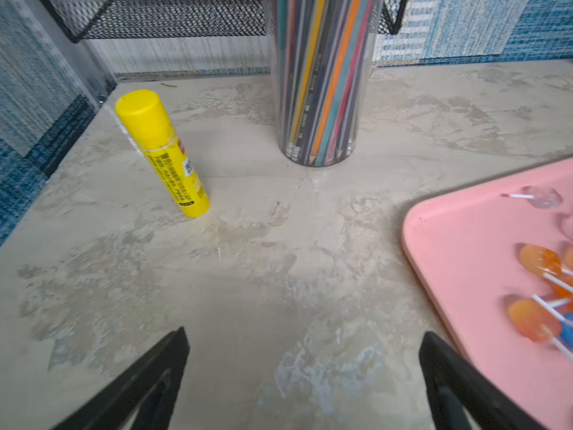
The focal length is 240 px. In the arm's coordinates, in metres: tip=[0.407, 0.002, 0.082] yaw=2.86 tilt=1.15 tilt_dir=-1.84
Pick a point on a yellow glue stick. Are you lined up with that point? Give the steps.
Yellow glue stick: pixel (164, 152)
Where the gripper would land, going straight down: (305, 369)
Error right in the image ≈ -0.090 m
Error up in the image ≈ 0.104 m
Image right, in the arm's axes = (cos(yaw), sin(yaw)) = (cos(2.86), sin(2.86)) = (-0.961, 0.278)
Image up, in the arm's axes = (-sin(yaw), cos(yaw)) = (-0.278, -0.961)
Move = error right × image right + error up × image up = -0.090 × (-0.961, 0.278) + 0.104 × (-0.278, -0.961) = (0.058, -0.125) m
Target = tip + move = (0.407, 0.002) + (0.058, -0.125) = (0.465, -0.123) m
Length of the move = √(0.058² + (-0.125)²) = 0.138 m
Lined up (within 0.02 m)? 0.138 ≥ 0.02, so no
